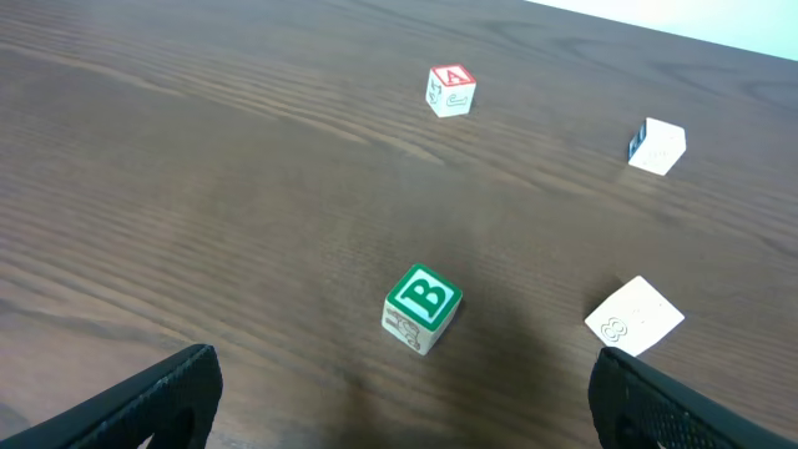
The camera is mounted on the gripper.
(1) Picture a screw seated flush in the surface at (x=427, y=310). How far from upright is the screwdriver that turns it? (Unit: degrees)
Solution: Roughly 1°
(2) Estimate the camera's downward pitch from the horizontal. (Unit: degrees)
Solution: Roughly 51°
